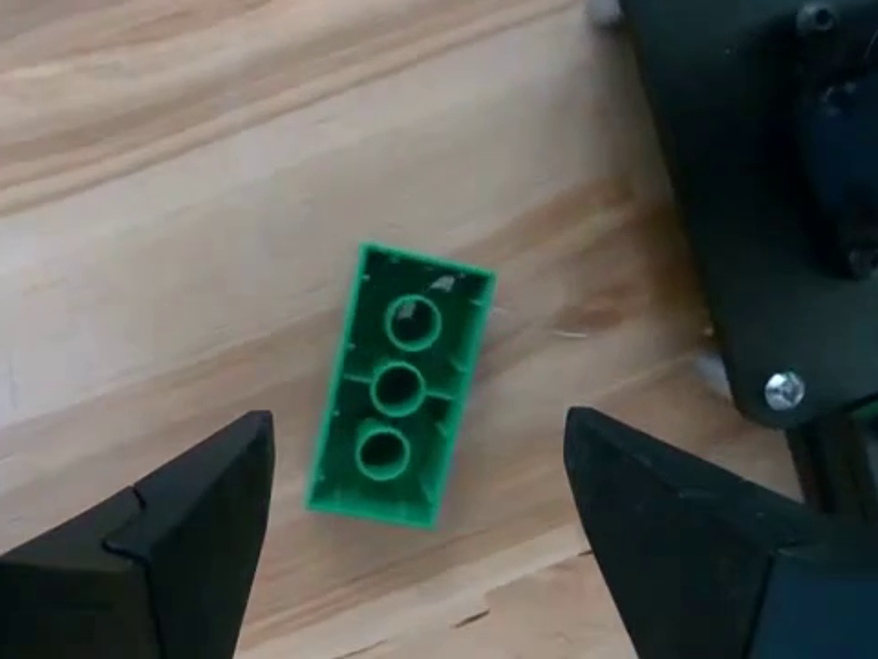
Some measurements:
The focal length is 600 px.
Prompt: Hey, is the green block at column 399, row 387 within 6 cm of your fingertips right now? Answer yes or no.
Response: yes

